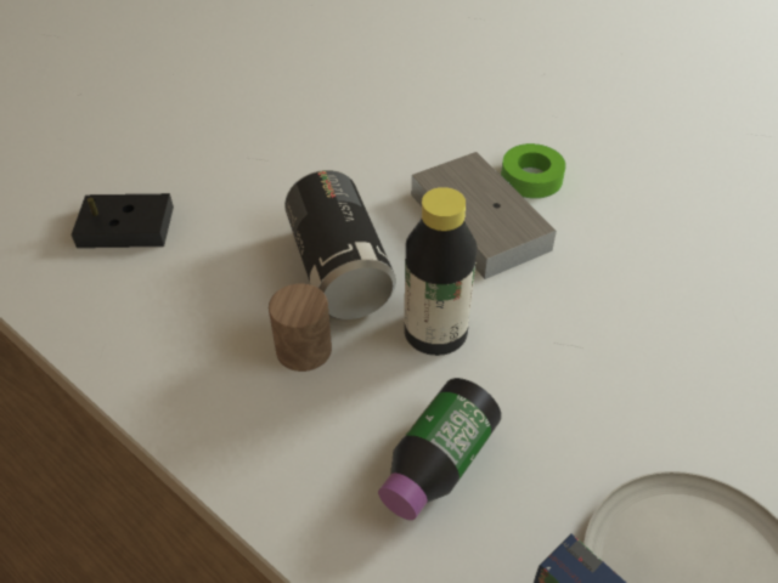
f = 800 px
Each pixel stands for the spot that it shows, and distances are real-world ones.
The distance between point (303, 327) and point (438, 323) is 10.2 cm.
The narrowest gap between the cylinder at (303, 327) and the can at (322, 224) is 0.4 cm.
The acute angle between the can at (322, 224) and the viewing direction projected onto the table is 17 degrees.
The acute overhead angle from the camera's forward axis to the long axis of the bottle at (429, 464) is 35 degrees.
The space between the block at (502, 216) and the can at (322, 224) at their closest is 6.1 cm.
